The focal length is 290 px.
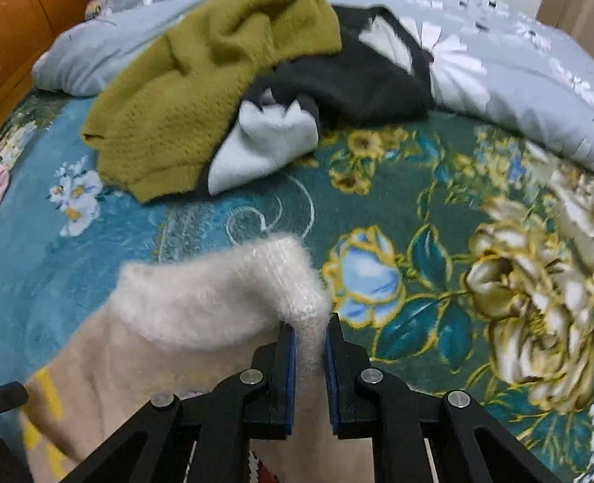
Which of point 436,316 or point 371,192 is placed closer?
point 436,316

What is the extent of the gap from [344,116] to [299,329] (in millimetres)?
253

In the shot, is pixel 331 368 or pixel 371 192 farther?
pixel 371 192

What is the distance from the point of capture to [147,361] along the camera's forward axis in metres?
0.159

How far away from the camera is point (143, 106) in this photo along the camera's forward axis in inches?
10.21

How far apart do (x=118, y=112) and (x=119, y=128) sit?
0.032 metres

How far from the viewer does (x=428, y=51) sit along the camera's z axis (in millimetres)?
301

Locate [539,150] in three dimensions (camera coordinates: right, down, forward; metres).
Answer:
(0.336, -0.130, 0.273)

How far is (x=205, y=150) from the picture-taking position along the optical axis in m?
0.243

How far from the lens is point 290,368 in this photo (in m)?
0.081

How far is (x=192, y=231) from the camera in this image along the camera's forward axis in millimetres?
263

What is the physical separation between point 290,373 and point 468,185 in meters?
0.274

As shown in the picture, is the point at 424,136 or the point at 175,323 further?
the point at 424,136

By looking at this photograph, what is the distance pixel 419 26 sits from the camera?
1.091 feet

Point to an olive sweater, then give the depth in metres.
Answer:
(214, 78), 0.237 metres

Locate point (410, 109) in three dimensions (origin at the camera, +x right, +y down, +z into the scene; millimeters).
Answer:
(130, -155, 287)

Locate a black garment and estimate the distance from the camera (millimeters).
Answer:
(354,78), 279 millimeters

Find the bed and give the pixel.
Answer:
(470,217)

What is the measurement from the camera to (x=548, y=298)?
19.2cm

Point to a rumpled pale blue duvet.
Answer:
(516,50)

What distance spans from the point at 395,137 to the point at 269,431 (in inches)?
12.08

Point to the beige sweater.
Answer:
(196,329)
